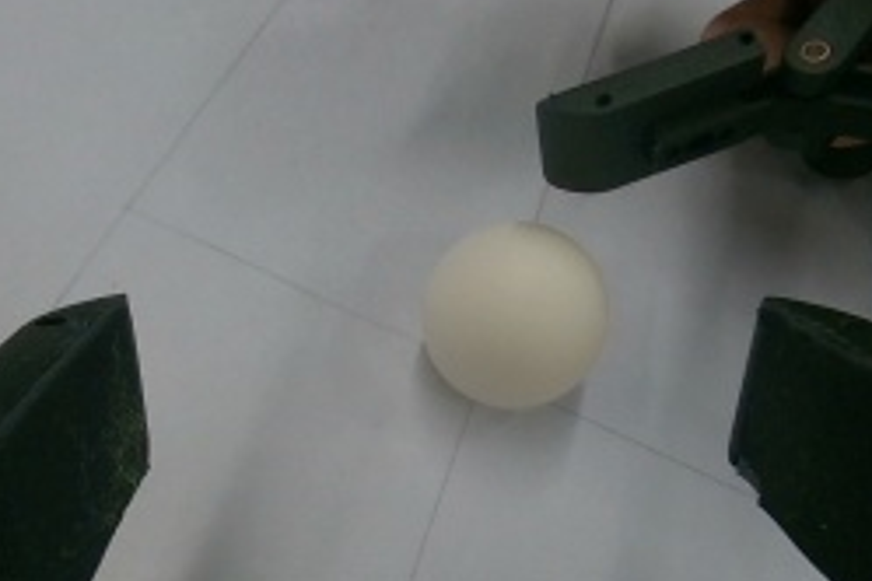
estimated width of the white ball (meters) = 0.038
